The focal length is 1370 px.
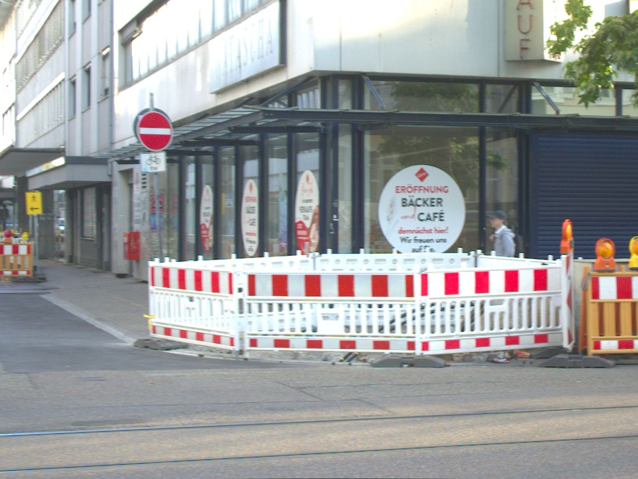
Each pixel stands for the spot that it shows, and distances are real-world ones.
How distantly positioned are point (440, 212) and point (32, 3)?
2162 inches

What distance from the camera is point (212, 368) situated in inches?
589

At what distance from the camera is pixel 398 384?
13.2m

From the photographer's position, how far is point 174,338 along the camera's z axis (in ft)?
56.8

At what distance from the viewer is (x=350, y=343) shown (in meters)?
15.6

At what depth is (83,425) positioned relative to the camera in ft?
34.5

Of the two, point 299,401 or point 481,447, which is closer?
point 481,447

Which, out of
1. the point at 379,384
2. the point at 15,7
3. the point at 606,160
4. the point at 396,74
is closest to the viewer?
the point at 379,384

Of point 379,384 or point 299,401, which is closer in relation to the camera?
point 299,401

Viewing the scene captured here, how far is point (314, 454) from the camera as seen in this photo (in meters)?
9.10

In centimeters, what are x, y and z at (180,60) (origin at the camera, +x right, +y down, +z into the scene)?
(-311, -398, 3071)

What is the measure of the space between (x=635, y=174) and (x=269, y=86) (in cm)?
620

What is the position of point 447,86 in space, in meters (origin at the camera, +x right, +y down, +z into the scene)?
(2.24, -2.65, 23.75)

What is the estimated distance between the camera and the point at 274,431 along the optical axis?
10098 mm

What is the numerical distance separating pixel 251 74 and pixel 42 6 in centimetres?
4458

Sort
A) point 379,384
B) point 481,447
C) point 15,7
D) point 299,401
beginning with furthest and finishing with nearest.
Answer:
point 15,7, point 379,384, point 299,401, point 481,447

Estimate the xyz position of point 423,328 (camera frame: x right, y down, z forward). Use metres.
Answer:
(1.45, 1.23, 18.87)

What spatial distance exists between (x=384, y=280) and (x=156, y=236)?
759 inches

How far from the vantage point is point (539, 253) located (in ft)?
63.7

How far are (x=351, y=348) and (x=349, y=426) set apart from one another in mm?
5303

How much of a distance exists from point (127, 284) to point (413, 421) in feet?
77.2

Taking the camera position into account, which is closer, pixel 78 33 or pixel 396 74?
pixel 396 74

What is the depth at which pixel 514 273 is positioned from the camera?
615 inches
